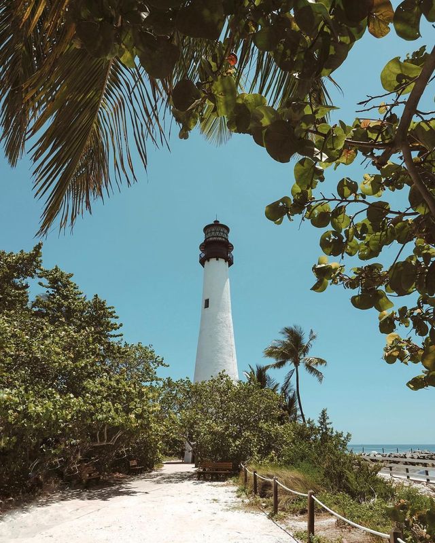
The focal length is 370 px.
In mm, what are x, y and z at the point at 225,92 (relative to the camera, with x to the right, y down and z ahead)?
(25, -517, 1070)

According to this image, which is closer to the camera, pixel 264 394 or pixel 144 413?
pixel 144 413

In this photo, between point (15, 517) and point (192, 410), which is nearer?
point (15, 517)

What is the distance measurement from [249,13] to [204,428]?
1670cm

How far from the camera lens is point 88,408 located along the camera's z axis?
1021cm

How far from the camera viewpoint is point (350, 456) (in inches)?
373

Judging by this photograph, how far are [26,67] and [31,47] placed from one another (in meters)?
0.16

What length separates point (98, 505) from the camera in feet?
31.1

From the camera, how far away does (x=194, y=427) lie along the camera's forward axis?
55.2 ft

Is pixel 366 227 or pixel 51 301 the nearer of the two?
pixel 366 227

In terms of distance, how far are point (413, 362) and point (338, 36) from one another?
6.93 ft

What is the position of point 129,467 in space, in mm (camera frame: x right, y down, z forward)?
(-4020, 8955, 16938)

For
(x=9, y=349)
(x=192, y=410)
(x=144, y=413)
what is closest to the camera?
(x=9, y=349)

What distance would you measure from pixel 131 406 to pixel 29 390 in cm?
339

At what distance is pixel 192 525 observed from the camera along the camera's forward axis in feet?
24.2

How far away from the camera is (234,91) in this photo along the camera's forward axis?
42.3 inches

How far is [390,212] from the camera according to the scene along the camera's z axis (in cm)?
158

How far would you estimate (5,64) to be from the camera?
2.67 meters

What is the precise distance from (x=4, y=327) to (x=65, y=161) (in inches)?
332

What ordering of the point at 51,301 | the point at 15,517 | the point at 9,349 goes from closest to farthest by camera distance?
the point at 15,517
the point at 9,349
the point at 51,301

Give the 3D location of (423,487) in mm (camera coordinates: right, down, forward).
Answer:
(6987, 7310, 12562)

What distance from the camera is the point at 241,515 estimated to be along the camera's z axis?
7.99 metres

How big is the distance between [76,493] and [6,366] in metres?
4.47
